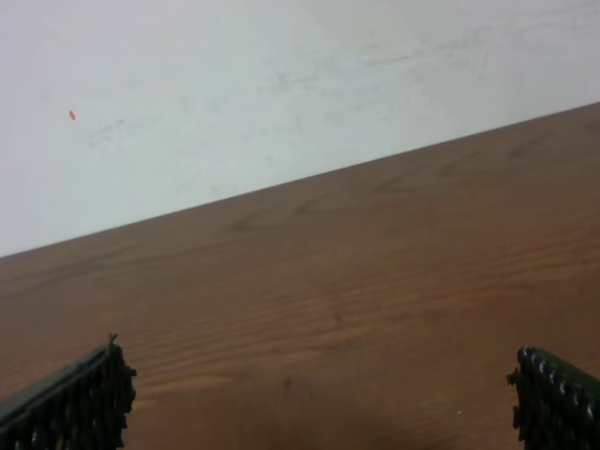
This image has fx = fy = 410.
- what depth is pixel (330, 130) at
Spell it out.
- twenty-three inches
- Does pixel (409, 136) lie beyond 10 inches of the camera? True or false?
- true
- Pixel (398, 320) is how far from the camera? Spell it out.
- thirteen inches
- What distance is pixel (410, 363) from the camera at? Spell it out.
- twelve inches
- Determine whether pixel (274, 64) is positioned at a distance of less than 40 inches from the camera. True or false?
- true
